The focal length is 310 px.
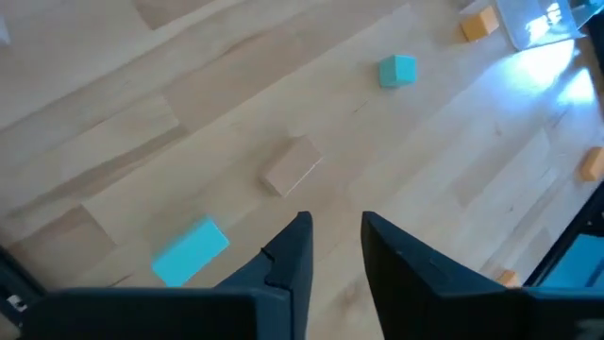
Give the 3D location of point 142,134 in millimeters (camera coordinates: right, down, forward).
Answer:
(-145, -34, 272)

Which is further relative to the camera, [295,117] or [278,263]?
[295,117]

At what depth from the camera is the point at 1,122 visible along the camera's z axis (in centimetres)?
23.2

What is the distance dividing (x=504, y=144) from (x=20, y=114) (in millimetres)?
596

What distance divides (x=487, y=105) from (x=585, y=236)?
1.172ft

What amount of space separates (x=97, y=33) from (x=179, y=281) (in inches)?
8.76

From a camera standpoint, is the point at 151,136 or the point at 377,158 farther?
the point at 377,158

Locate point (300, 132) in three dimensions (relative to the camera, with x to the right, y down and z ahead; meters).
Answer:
(-0.004, -0.044, 0.336)

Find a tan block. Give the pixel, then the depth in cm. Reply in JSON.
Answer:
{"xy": [291, 164], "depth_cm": 32.5}

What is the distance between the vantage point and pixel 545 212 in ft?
1.766

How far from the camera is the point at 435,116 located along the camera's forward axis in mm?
419

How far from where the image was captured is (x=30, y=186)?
24.0 centimetres

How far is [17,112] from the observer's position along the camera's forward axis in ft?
0.773

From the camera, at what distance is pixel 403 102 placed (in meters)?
0.395

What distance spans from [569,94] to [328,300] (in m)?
0.584

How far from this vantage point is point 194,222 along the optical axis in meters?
0.293

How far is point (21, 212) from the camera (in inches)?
9.38

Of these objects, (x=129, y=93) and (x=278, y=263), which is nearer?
(x=278, y=263)
